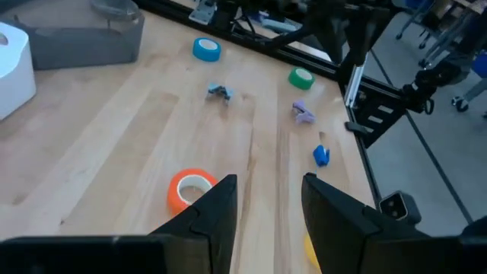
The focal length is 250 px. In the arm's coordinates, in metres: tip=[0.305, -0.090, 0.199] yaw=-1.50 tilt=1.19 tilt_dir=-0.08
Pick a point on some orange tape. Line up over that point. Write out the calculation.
Orange tape: at (190, 177)
Going straight down, the gripper lands: below the picture
Error right in the picture ≈ -0.019 m
Error up in the picture ≈ 0.125 m
Picture right, in the arm's axes = (cos(yaw), sin(yaw)) = (cos(-1.50), sin(-1.50)) = (0.071, -0.997)
Picture up, in the arm's axes = (-sin(yaw), cos(yaw)) = (0.997, 0.071)
Move = error right × picture right + error up × picture up = -0.019 × (0.071, -0.997) + 0.125 × (0.997, 0.071) = (0.123, 0.028) m
Goal = tip + move = (0.305, -0.090) + (0.123, 0.028) = (0.428, -0.062) m
Distance to move = √(0.123² + 0.028²) = 0.126 m
Lined up before moving (within 0.02 m)? 0.126 ≥ 0.02, so no
